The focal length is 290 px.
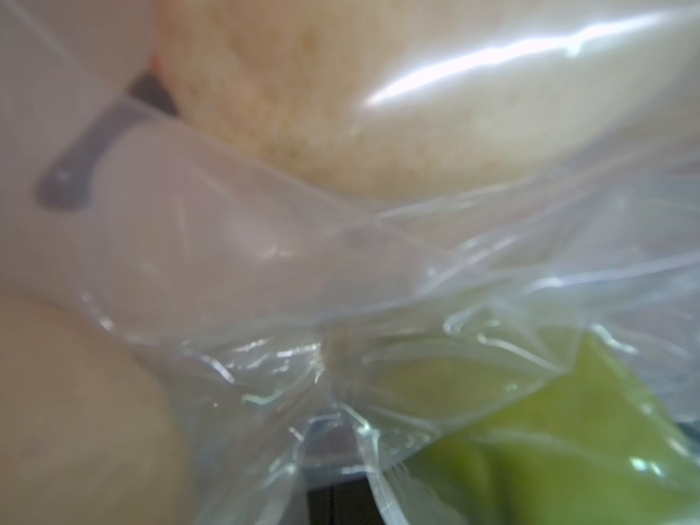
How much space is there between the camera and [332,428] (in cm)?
8.5

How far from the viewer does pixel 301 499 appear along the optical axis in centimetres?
6.2

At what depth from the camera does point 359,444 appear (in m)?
0.087

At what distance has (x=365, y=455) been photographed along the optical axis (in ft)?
0.288

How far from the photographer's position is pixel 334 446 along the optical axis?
7.9 centimetres

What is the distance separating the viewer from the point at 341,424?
8.7cm
